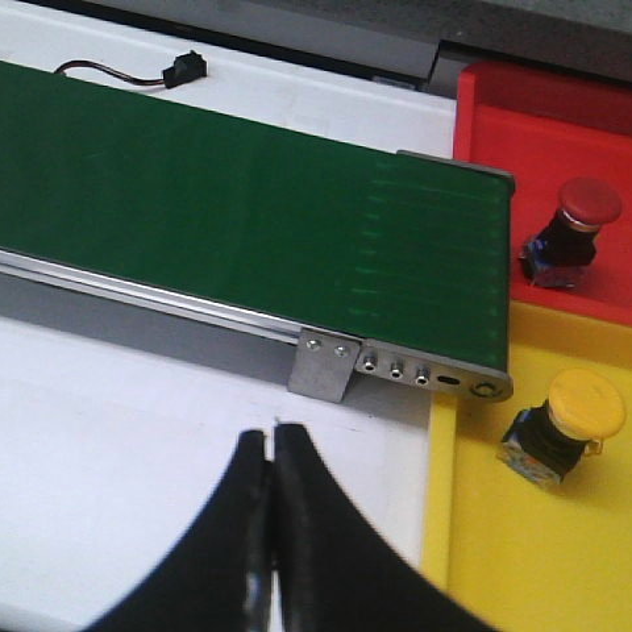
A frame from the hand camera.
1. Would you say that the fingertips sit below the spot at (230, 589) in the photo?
No.
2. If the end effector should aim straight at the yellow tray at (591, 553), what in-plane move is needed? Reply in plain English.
Before approaching the yellow tray, the arm must first move 17 cm right and 18 cm down.
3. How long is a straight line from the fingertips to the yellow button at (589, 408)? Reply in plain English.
The distance from the fingertips to the yellow button at (589, 408) is 25 cm.
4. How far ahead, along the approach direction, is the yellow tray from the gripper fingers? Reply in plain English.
The fingertips would draw even with the yellow tray after a forward move of 19 cm.
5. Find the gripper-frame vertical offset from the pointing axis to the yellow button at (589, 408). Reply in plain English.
In the gripper's own frame, the vertical correction needed to align with the yellow button at (589, 408) is 9 cm down.
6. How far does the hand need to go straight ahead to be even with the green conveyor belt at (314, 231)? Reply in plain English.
The gripper's remaining advance to be level with the green conveyor belt is 27 cm.
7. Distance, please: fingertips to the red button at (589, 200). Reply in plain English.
The red button at (589, 200) lies roughly 36 cm from the fingertips.
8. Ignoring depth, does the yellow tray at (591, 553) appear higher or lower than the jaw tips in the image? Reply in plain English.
In the image, the yellow tray at (591, 553) appears lower than the jaw tips.
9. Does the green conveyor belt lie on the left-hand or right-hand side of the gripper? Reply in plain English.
To bring the tool in line with the green conveyor belt, nudge it right.
